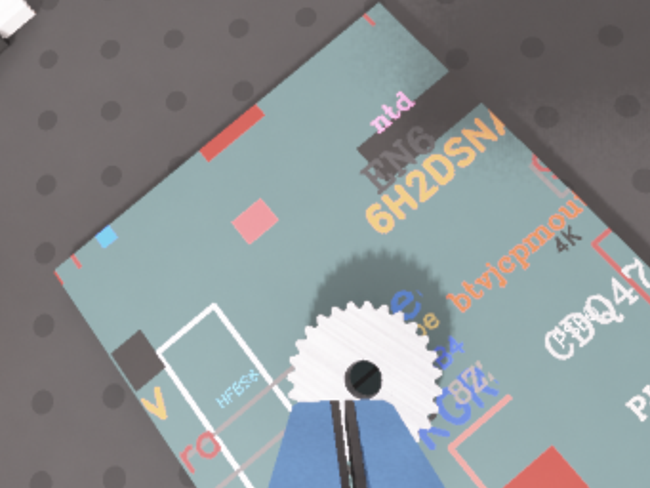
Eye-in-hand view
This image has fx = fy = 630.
(1) Can you tell me which is farther away, the surface at (84, 405) or the surface at (641, 467)?
Solution: surface at (84, 405)
(2) Can you tell me which is farther away, the gear at (376, 345) or the surface at (138, 433)?
Solution: surface at (138, 433)
(3) Quick one: depth of the book at (534, 345) (mm)? No need to be exact. Number only.
Solution: 186
(4) camera to the surface at (469, 227) distance pls
Report lengths in mm. No need to be exact. Number only.
Solution: 194
(5) how far is the gear at (376, 345) from the book at (534, 345) in real life
Report lengths in mm. No need to be exact. Number only.
Solution: 48
